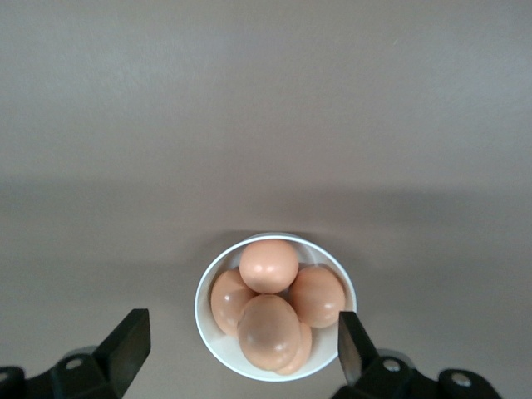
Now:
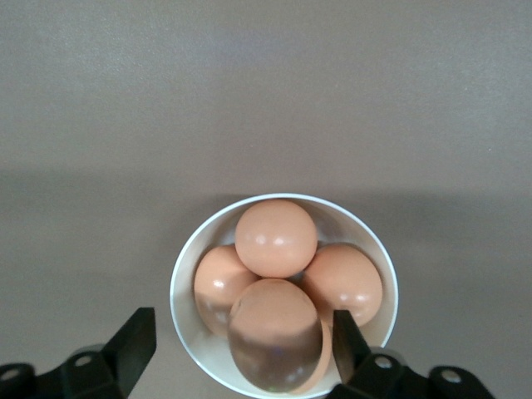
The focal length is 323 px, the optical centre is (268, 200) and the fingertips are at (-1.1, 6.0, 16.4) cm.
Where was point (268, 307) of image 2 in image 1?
[263, 315]
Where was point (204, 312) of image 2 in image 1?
[219, 319]
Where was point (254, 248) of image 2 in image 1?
[253, 274]
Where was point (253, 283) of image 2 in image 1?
[252, 297]
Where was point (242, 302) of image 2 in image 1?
[246, 312]
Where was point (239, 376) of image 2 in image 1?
[246, 363]
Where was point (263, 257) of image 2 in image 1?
[260, 280]
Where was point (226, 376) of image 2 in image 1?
[237, 364]
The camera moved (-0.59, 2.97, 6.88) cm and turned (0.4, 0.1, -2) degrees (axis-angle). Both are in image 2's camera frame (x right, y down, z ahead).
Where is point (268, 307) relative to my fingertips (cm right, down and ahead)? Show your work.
Same point in image 1: (263, 315)
Lens distortion: small, but the parallax is too slight for a reliable depth
Depth by eye ≈ 14.6 cm
Right of the camera = (x - centre x) · depth / focal length = (268 - 268) · 14.6 / 323 = 0.0 cm
Down from the camera = (y - centre y) · depth / focal length = (307 - 200) · 14.6 / 323 = 4.8 cm
Offset = (right, down, depth) - fingertips = (0.0, 4.8, 14.6) - (-1.1, 6.0, 16.4) = (1.1, -1.2, -1.8) cm
Between the fingers? maybe
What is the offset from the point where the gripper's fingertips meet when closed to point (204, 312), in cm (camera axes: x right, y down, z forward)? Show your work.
Same point in image 1: (219, 319)
Lens distortion: small
Corrected for the turn = (219, 319) rotated by (-0.4, -0.1, 2) degrees = (214, 320)
Shift in x = 214 - 204 = 10 px
Pixels from centre = 214 - 268 = -54 px
Depth = (focal length · move right - pixels from centre · move ahead) / shift = (323 · (-0.59) - (-54) · 6.88) / 10 = (-190.57 - (-371.52)) / 10 = 180.95 / 10 = 18.1 cm
Right of the camera = (x - centre x) · depth / focal length = (204 - 268) · 18.1 / 323 = -3.6 cm
Down from the camera = (y - centre y) · depth / focal length = (312 - 200) · 18.1 / 323 = 6.3 cm
Offset = (right, down, depth) - fingertips = (-3.6, 6.3, 18.1) - (-1.1, 6.0, 16.4) = (-2.5, 0.3, 1.7) cm
Between the fingers? no
